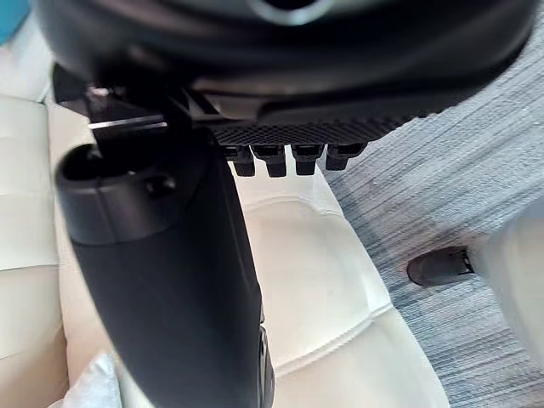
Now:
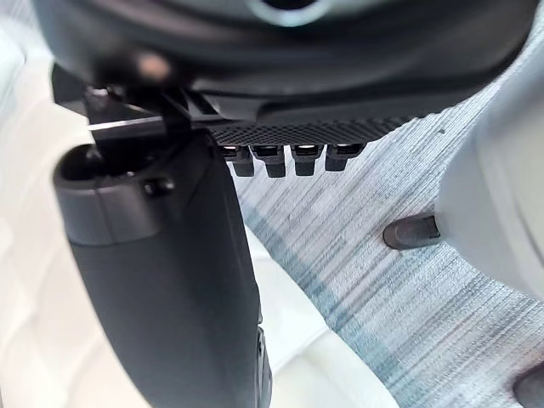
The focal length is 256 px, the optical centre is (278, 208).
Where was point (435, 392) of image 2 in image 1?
out of view
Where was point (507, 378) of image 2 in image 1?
out of view
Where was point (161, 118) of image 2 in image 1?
on the gripper
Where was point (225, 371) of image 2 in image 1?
on the gripper
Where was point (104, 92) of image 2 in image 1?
on the gripper
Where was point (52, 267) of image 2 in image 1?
[266, 195]
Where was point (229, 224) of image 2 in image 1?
on the gripper
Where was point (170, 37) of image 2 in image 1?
on the gripper
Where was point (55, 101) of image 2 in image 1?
on the gripper
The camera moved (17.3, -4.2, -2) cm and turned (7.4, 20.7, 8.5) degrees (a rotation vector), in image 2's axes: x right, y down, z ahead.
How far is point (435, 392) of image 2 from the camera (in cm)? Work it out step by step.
In image 1: out of view, so can't triangulate
Depth by eye ≈ 51.8 cm
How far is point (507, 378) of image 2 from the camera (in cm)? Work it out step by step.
In image 1: out of view, so can't triangulate
Depth by eye ≈ 46.9 cm
